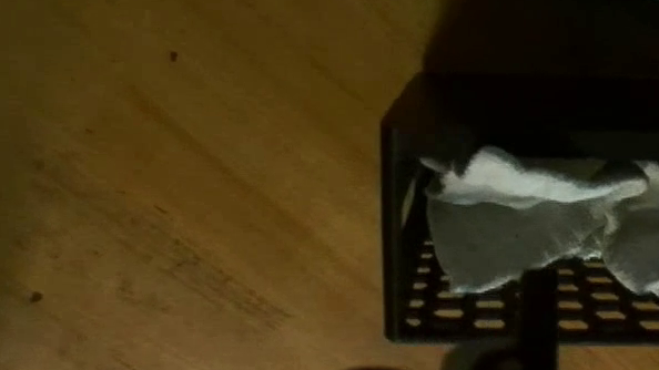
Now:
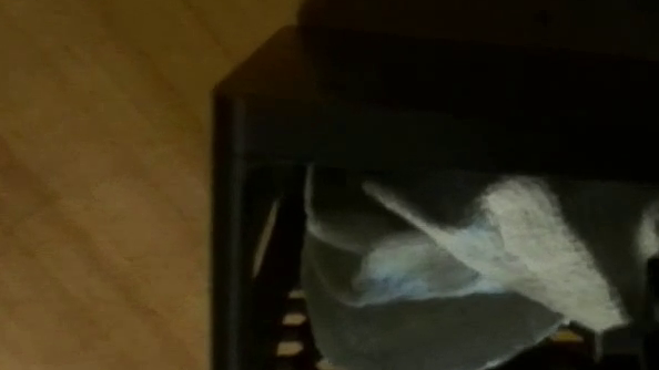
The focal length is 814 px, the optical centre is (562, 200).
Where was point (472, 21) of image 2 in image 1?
[528, 60]
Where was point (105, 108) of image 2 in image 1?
[324, 170]
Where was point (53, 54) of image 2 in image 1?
[289, 146]
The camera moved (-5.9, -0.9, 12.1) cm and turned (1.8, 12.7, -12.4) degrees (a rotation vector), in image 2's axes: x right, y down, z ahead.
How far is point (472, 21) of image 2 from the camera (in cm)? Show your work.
Match in image 1: (528, 60)
Lens distortion: small
Without the rotation = (528, 60) rotated by (-1.8, -12.7, 12.4) degrees = (374, 58)
Shift in x = 374 - 472 = -98 px
Pixels from centre = 374 - 562 = -188 px
Depth = (focal length * move right - pixels from centre * move ahead) / shift = (814 * (-5.9) - (-188) * 12.1) / (-98) = (-4802.6 - (-2274.8)) / (-98) = -2527.8 / (-98) = 25.8 cm
